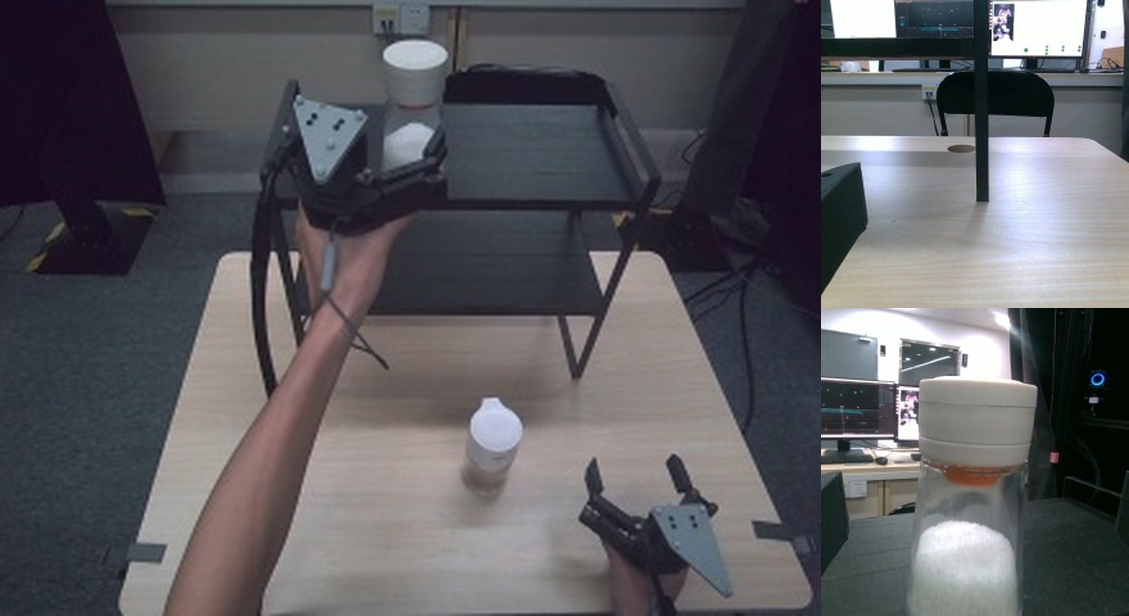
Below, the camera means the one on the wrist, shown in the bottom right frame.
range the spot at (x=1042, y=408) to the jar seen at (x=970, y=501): 1.5 m.
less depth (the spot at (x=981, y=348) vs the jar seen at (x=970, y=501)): The jar seen at (x=970, y=501).
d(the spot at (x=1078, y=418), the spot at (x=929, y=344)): 2.3 m.
